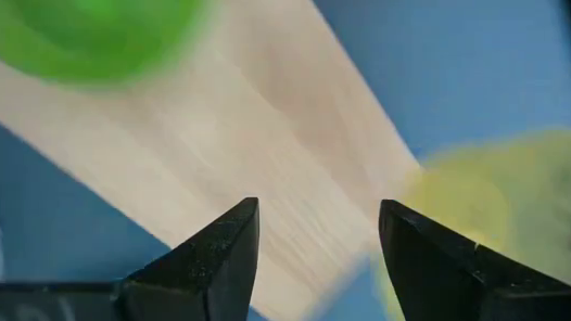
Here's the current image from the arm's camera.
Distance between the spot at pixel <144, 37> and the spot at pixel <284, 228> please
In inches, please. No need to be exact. approx 7 inches
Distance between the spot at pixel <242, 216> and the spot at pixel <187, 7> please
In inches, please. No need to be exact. approx 7 inches
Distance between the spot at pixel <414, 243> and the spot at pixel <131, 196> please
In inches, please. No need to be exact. approx 8 inches
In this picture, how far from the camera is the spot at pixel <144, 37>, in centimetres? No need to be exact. Roughly 21 centimetres.
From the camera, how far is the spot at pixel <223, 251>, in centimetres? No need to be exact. Approximately 7 centimetres.
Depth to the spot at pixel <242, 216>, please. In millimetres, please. About 90 millimetres from the camera.
